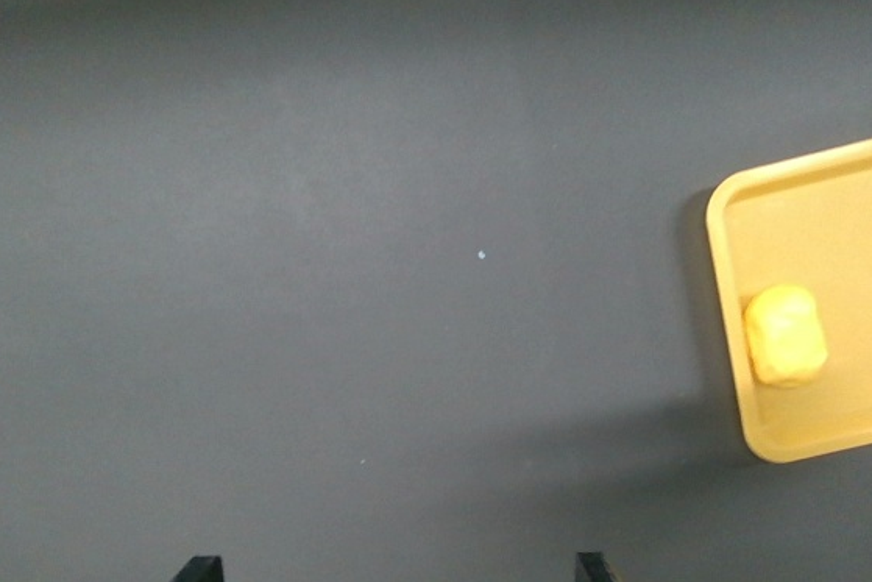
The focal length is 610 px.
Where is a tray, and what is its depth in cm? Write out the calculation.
Position in the image: (835, 222)
Edge pixels: (816, 152), (867, 443)
Size in pixels = sqrt((867 - 816)^2 + (443 - 152)^2) = 295 px
True size: about 26.4 cm
Depth = focal length * true size / size in pixels = 610 * 26.4 / 295 = 54.6 cm
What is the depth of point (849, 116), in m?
0.533
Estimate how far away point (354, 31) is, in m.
0.532
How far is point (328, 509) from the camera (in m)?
0.591
